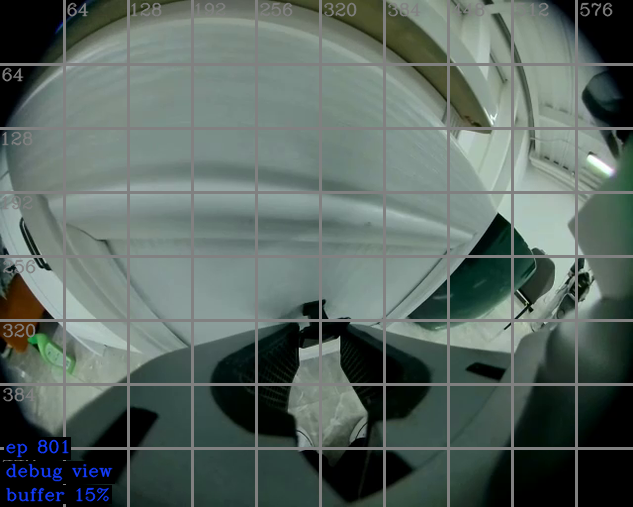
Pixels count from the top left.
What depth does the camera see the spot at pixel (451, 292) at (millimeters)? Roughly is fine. 522
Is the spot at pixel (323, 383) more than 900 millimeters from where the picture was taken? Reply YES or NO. NO.
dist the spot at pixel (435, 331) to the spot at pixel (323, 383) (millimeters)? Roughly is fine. 752
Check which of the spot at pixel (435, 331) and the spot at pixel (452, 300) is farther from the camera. spot at pixel (435, 331)
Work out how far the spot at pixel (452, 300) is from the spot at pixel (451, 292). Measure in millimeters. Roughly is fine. 45
